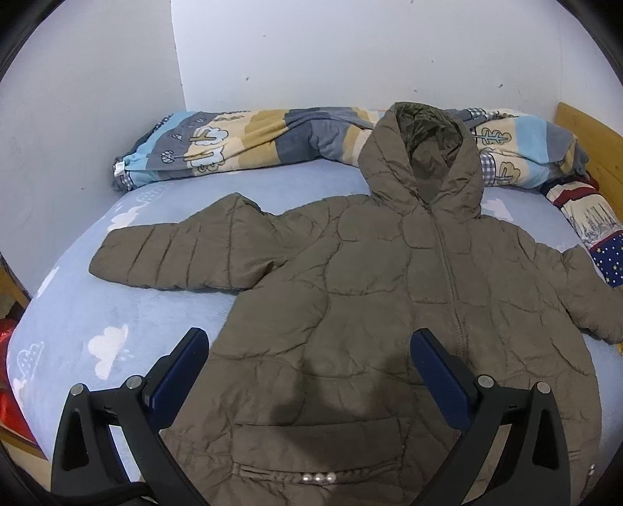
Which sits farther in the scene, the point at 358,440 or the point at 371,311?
the point at 371,311

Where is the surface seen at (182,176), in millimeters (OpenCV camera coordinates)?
(-392, -256, 625)

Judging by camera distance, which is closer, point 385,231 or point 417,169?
point 385,231

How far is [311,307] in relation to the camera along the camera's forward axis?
0.811 ft

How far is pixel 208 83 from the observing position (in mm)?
843

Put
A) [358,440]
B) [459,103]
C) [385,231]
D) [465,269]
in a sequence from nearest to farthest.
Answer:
1. [358,440]
2. [465,269]
3. [385,231]
4. [459,103]

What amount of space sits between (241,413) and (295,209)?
1.092ft

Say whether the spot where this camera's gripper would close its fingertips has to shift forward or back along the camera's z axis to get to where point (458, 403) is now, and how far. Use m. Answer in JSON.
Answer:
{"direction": "back", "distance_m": 0.073}

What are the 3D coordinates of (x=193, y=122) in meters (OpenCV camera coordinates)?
(-0.428, -0.504, 0.695)

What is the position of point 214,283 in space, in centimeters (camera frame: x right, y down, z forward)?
(-11.9, 3.0, 28.3)

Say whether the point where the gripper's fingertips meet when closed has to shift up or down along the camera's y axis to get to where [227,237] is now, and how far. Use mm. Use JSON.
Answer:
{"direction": "up", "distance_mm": 66}

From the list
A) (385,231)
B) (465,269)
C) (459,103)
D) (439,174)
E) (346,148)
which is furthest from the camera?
(459,103)

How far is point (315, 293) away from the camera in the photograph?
261 millimetres

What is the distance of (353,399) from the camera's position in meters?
0.176

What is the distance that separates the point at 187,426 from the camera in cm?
15.3

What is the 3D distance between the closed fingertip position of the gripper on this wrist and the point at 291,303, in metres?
0.122

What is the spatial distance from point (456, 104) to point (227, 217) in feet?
3.518

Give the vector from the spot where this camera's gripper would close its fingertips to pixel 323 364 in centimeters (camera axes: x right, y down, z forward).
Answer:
(1.3, 6.0, 7.2)

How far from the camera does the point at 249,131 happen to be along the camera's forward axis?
59.5 centimetres

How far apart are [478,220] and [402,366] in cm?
32.6

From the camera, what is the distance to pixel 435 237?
1.070 ft

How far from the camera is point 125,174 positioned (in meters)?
0.589

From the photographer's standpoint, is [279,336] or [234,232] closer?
[279,336]

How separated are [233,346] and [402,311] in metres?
0.178

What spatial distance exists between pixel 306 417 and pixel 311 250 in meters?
0.206

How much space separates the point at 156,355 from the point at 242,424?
15.6 centimetres

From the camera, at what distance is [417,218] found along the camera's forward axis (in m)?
0.358
